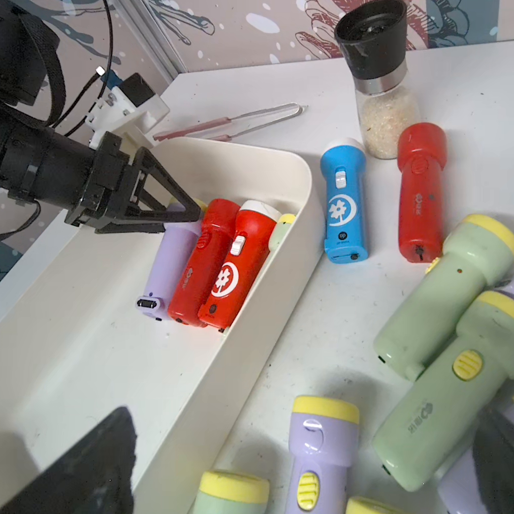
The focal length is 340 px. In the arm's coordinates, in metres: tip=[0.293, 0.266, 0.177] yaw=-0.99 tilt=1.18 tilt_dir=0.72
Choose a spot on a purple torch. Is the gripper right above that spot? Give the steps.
Purple torch: at (325, 419)
Where the gripper would land: (393, 486)
Error right in the image ≈ -0.031 m
Error up in the image ≈ 0.029 m
Image right, in the arm's axes = (cos(yaw), sin(yaw)) = (cos(-0.99), sin(-0.99)) = (0.549, -0.836)
Image up, in the arm's axes = (-sin(yaw), cos(yaw)) = (0.836, 0.549)
Move = error right × image right + error up × image up = -0.031 × (0.549, -0.836) + 0.029 × (0.836, 0.549) = (0.007, 0.042) m
New position = tip + move = (0.293, 0.266) + (0.007, 0.042) = (0.300, 0.308) m
Length of the move = √(0.007² + 0.042²) = 0.043 m
Lined up (within 0.02 m)? 0.043 ≥ 0.02, so no
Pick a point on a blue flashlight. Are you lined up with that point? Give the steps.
Blue flashlight: at (345, 159)
Where the gripper would land: (393, 486)
Error right in the image ≈ -0.001 m
Error up in the image ≈ 0.244 m
Image right, in the arm's axes = (cos(yaw), sin(yaw)) = (cos(-0.99), sin(-0.99)) = (0.549, -0.836)
Image up, in the arm's axes = (-sin(yaw), cos(yaw)) = (0.836, 0.549)
Move = error right × image right + error up × image up = -0.001 × (0.549, -0.836) + 0.244 × (0.836, 0.549) = (0.203, 0.135) m
New position = tip + move = (0.293, 0.266) + (0.203, 0.135) = (0.496, 0.401) m
Length of the move = √(0.203² + 0.135²) = 0.244 m
Lined up (within 0.02 m)? 0.244 ≥ 0.02, so no
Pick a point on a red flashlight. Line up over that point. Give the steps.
Red flashlight: at (423, 146)
Where the gripper would land: (393, 486)
Error right in the image ≈ 0.070 m
Error up in the image ≈ 0.229 m
Image right, in the arm's axes = (cos(yaw), sin(yaw)) = (cos(-0.99), sin(-0.99)) = (0.549, -0.836)
Image up, in the arm's axes = (-sin(yaw), cos(yaw)) = (0.836, 0.549)
Move = error right × image right + error up × image up = 0.070 × (0.549, -0.836) + 0.229 × (0.836, 0.549) = (0.230, 0.067) m
New position = tip + move = (0.293, 0.266) + (0.230, 0.067) = (0.523, 0.333) m
Length of the move = √(0.230² + 0.067²) = 0.240 m
Lined up before the move (within 0.02 m)? 0.240 ≥ 0.02, so no
